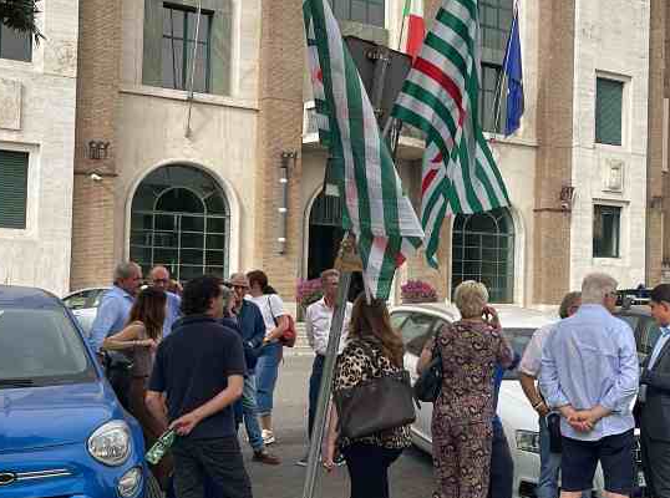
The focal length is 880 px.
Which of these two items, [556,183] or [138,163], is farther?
[556,183]

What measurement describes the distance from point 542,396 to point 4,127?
16798 mm

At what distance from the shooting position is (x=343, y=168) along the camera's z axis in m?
4.28

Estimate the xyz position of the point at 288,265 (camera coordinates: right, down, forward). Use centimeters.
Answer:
(-120, 44, 2288)

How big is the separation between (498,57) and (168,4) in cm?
1064

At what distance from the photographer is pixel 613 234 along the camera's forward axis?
2921 centimetres

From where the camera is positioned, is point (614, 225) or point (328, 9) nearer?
point (328, 9)

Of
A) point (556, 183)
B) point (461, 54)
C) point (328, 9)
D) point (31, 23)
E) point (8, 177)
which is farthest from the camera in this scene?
point (556, 183)

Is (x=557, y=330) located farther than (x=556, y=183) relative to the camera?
No

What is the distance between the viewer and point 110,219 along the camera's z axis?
68.4 feet

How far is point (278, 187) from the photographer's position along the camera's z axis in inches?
903

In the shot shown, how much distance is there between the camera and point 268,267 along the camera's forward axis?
2257cm

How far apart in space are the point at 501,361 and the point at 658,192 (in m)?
26.8

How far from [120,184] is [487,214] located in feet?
38.0

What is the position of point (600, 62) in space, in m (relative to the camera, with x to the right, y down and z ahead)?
(8.64, -6.05, 28.48)

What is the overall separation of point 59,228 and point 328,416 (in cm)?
1648

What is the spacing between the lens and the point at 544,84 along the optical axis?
27.6 meters

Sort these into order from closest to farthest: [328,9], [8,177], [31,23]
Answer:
[328,9], [31,23], [8,177]

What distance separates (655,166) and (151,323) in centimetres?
2738

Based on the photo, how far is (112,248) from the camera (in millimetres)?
20973

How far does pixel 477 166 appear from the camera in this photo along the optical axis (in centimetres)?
612

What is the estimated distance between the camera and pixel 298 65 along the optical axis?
2338 centimetres

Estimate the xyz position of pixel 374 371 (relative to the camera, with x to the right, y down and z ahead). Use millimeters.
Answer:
(216, 674, 4838)
